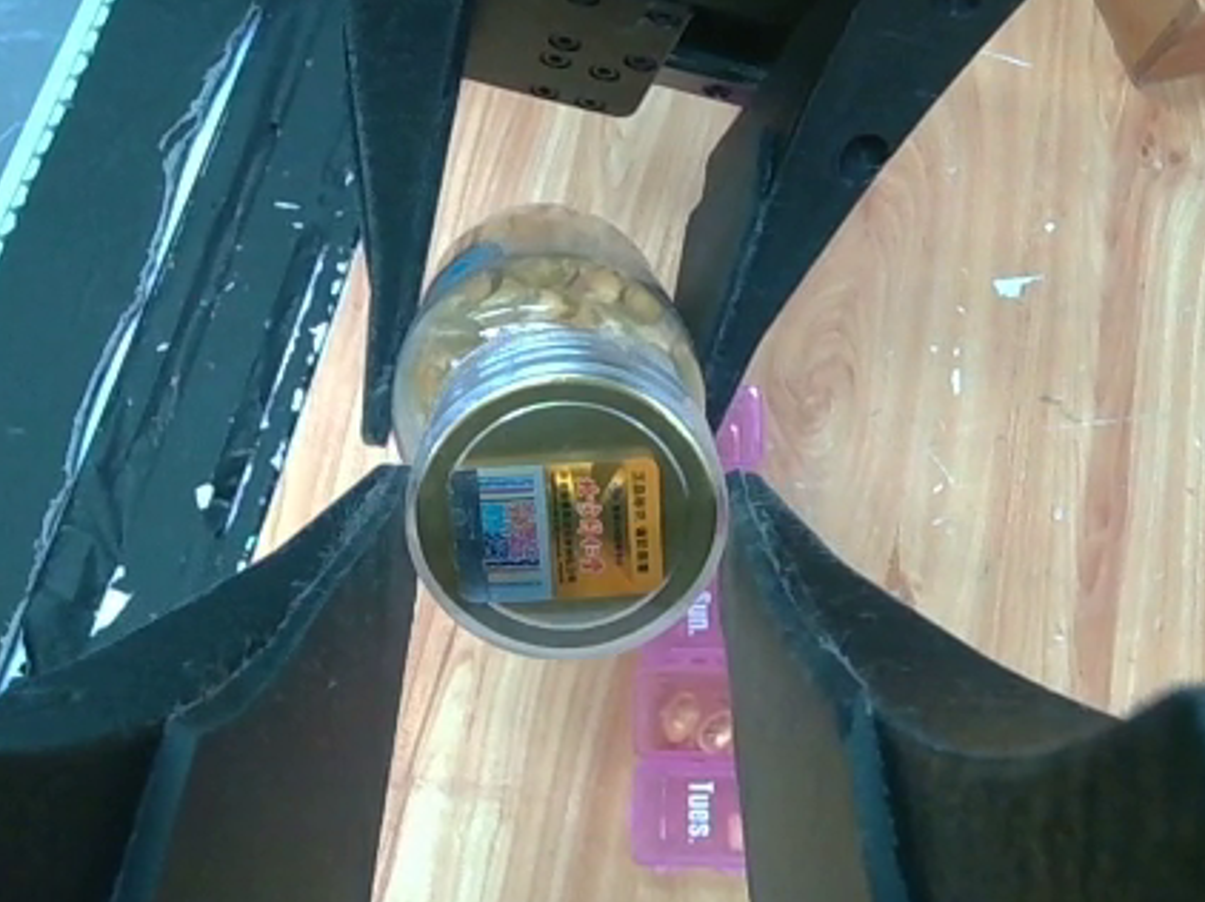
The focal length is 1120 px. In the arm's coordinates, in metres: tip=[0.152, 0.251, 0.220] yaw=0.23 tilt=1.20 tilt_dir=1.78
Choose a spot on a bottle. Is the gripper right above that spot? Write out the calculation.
Bottle: pixel (563, 520)
Spot straight below the gripper: (568, 501)
Offset right in the picture ≈ -0.001 m
Offset up in the picture ≈ -0.005 m
Picture right, in the arm's axes = (cos(yaw), sin(yaw)) = (cos(0.23), sin(0.23)) = (0.974, 0.228)
Picture up, in the arm's axes = (-sin(yaw), cos(yaw)) = (-0.228, 0.974)
Move = offset right × picture right + offset up × picture up = -0.001 × (0.974, 0.228) + (-0.005) × (-0.228, 0.974) = (0.000, -0.005) m
Target = tip + move = (0.152, 0.251) + (0.000, -0.005) = (0.152, 0.246) m
Distance to move = √(0.000² + (-0.005)²) = 0.005 m
Lined up (within 0.02 m)? 0.005 < 0.02, so yes
